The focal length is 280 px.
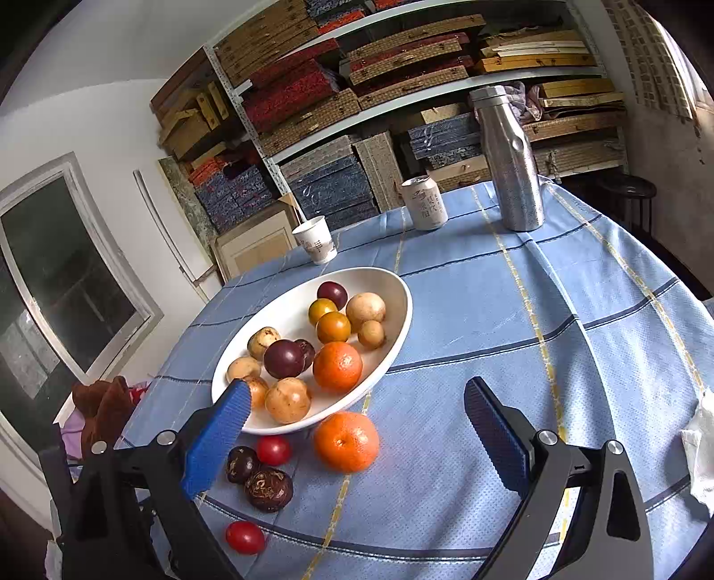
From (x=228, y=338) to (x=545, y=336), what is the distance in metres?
0.48

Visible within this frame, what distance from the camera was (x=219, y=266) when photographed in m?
1.55

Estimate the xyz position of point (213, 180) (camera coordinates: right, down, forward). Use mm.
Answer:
(-914, -778, 1422)

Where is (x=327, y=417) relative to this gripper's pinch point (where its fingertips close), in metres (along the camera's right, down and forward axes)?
(-0.024, 0.046, 0.060)

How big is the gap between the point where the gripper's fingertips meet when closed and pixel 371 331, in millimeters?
134

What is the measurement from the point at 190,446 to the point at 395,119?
1.47 meters

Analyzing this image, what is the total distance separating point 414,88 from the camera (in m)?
0.93

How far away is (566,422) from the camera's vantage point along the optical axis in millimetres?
127

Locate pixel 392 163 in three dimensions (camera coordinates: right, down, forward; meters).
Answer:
(0.166, -0.688, 1.215)

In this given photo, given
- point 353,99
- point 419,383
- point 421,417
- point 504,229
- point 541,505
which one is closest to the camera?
point 541,505

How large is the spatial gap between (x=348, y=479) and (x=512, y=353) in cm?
16.6

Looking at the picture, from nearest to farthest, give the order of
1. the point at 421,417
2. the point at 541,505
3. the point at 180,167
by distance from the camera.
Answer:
the point at 541,505
the point at 421,417
the point at 180,167

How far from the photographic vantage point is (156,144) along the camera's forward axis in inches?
47.29

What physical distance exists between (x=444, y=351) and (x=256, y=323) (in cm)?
27.1

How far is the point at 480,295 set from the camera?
0.28 meters

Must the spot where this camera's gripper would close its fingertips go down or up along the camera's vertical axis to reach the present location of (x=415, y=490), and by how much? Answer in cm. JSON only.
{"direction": "down", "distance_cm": 8.8}

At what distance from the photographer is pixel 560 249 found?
270 mm

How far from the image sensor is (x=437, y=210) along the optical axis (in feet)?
1.44

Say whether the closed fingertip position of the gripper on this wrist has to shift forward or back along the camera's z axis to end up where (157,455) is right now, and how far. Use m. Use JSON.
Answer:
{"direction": "back", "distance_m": 0.075}

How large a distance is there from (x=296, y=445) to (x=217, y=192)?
67.40 inches

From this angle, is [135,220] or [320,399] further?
[135,220]

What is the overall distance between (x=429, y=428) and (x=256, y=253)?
147.3 centimetres

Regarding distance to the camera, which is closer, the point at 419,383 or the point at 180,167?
the point at 419,383

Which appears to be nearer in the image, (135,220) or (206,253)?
(135,220)

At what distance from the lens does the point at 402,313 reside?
26.8 cm

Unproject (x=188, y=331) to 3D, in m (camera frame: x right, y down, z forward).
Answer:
(-0.413, 0.066, 0.575)

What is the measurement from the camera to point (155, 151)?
1.20 metres
